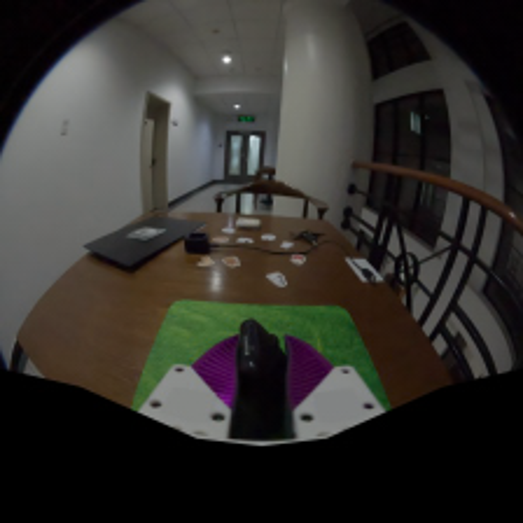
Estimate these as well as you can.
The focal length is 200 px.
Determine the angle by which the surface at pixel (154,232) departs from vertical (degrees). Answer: 86
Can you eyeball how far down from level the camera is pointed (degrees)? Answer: 27
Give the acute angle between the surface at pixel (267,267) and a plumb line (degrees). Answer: 90
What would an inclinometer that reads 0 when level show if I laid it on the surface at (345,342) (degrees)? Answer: 0
